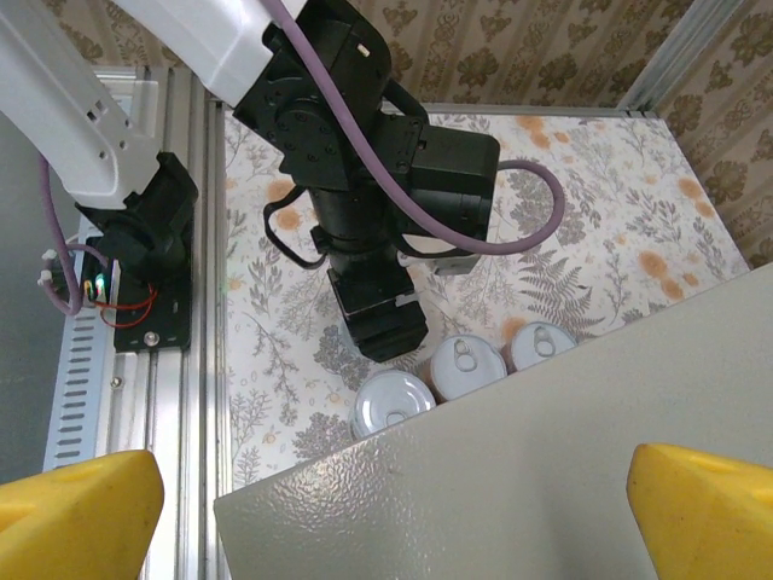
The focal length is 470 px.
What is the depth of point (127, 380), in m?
0.449
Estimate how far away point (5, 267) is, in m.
0.480
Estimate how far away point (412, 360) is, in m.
0.506
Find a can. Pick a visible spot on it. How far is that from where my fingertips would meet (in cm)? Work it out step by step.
Where the fingertips would meet: pixel (396, 469), depth ≈ 9.3 cm
Can: pixel (393, 395), depth ≈ 42.4 cm
Ahead = object depth − fingertip depth = 42.4 − 9.3 = 33.1 cm
Right of the fingertips ≈ 0.2 cm
Down from the fingertips ≈ 6.0 cm
Straight-line distance = √(ahead² + right² + down²) = √(33.1² + 0.2² + 6.0²) = 33.6 cm
